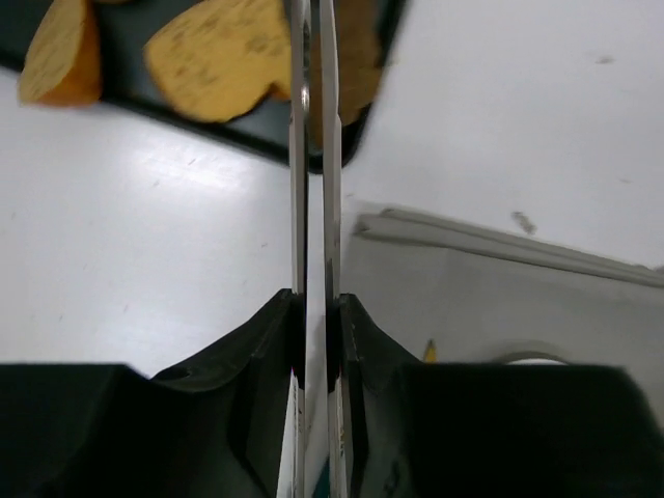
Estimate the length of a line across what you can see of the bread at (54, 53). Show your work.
Actual size ≈ 4.8 cm
Edge pixels: (27, 53), (99, 53)
Size in the image = 99 - 27 = 72 px
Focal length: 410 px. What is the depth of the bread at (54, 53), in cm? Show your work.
Distance = focal length × actual size / size in the image = 410 × 4.8 / 72 = 27.3 cm
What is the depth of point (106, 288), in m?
0.361
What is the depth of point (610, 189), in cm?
40.7
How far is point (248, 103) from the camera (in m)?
0.325
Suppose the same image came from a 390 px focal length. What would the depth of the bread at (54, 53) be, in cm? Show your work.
Distance = focal length × actual size / size in the image = 390 × 4.8 / 72 = 26.0 cm
